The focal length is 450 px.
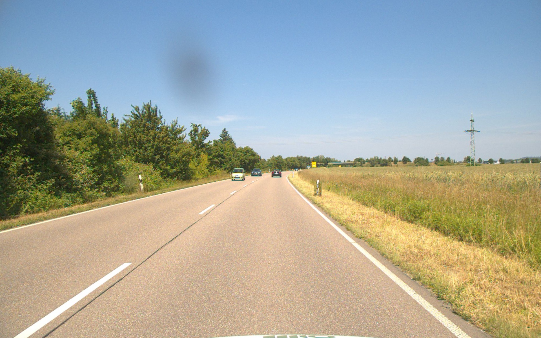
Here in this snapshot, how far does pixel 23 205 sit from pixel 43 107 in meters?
4.45

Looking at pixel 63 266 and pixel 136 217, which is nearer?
pixel 63 266

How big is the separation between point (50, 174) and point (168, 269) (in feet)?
50.0

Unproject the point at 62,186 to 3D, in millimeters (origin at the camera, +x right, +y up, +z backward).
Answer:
(-9622, -894, -20611)

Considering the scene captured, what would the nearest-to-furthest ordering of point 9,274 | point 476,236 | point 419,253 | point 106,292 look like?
point 106,292 → point 9,274 → point 419,253 → point 476,236

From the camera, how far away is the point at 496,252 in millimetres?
8281

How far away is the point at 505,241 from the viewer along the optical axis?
26.4ft

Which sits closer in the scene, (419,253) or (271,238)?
(419,253)

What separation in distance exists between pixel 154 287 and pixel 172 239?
13.6ft

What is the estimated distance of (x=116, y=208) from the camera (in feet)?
57.0

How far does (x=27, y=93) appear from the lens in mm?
17973

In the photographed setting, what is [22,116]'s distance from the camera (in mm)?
17581

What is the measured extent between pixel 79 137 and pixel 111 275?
68.3ft

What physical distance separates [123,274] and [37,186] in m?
13.7

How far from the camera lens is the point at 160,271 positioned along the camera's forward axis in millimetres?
6753

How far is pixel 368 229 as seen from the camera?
1073 centimetres

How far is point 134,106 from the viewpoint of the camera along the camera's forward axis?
42.8 meters

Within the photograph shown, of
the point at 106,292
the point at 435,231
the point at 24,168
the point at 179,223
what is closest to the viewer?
the point at 106,292

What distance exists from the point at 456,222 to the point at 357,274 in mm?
4732

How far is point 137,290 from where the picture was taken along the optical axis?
5.67 metres

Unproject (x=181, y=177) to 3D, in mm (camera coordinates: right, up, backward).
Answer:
(-10484, -1202, -51061)

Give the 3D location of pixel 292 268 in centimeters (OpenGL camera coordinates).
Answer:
(27, -152, -714)

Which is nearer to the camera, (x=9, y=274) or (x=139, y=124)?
(x=9, y=274)
